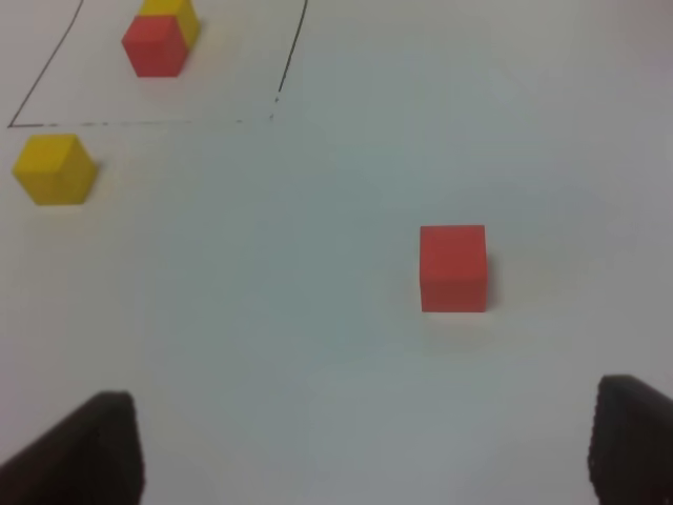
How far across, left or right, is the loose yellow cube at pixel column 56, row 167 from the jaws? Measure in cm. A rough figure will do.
20 cm left.
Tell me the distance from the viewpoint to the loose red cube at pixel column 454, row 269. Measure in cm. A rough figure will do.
38 cm.
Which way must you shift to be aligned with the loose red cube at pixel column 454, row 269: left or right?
Right.
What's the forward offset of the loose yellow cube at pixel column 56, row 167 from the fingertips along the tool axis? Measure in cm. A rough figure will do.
38 cm.
